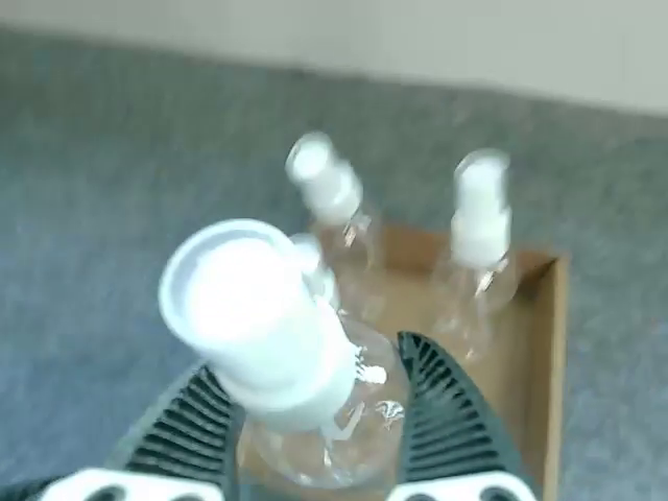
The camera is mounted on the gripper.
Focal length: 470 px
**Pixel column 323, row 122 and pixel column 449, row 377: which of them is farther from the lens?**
pixel column 323, row 122

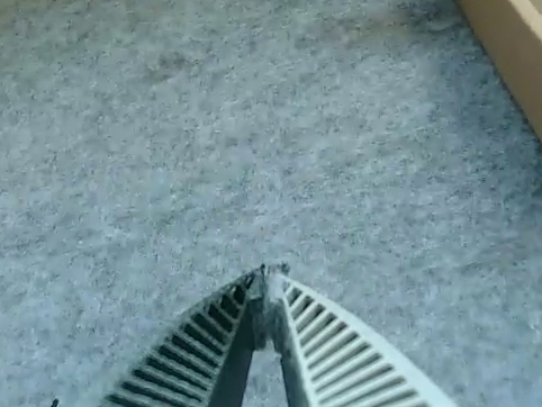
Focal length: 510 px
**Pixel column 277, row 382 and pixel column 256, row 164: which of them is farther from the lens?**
pixel column 256, row 164

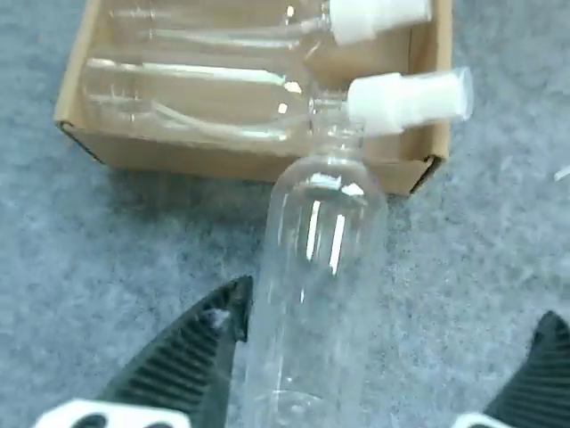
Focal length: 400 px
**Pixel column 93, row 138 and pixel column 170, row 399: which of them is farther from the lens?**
pixel column 93, row 138

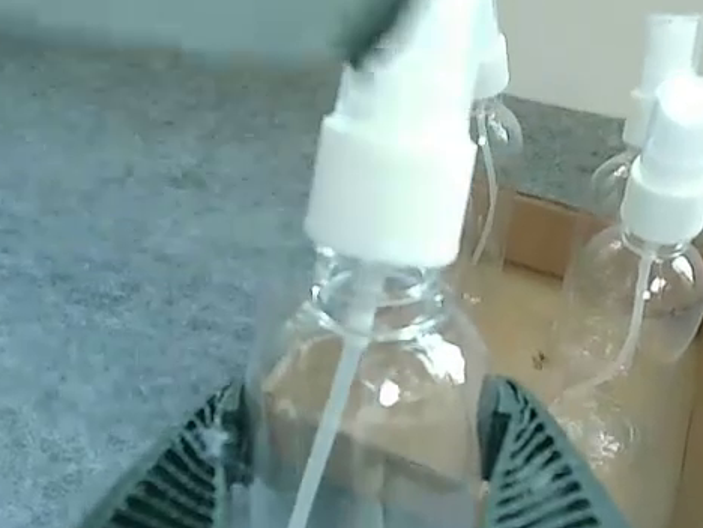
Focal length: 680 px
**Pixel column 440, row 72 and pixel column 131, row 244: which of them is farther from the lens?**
pixel column 131, row 244

